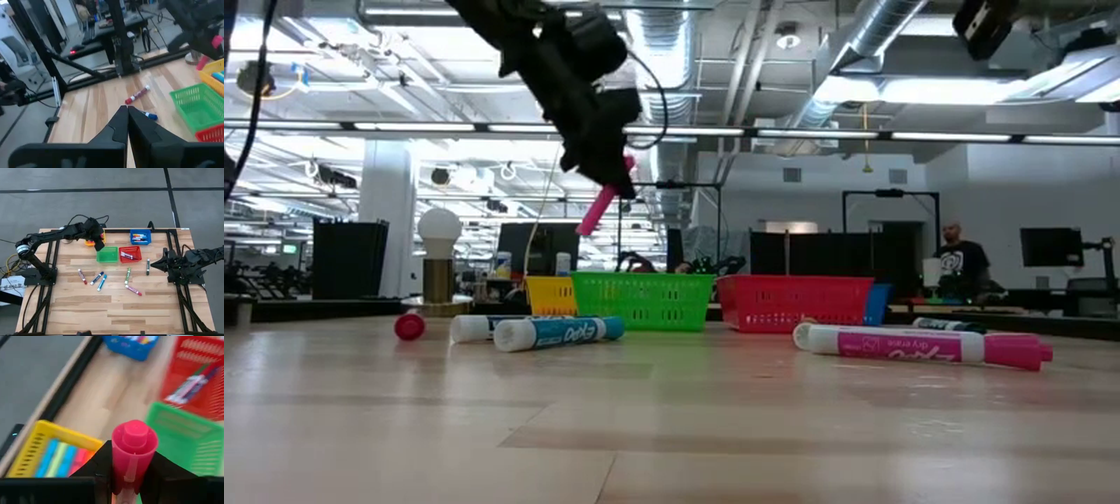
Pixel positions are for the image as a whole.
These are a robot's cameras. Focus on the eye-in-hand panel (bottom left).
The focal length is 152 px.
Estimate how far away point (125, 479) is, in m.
0.070
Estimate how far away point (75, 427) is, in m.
0.287
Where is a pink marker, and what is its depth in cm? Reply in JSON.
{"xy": [133, 448], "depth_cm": 6.1}
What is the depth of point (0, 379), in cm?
142.0
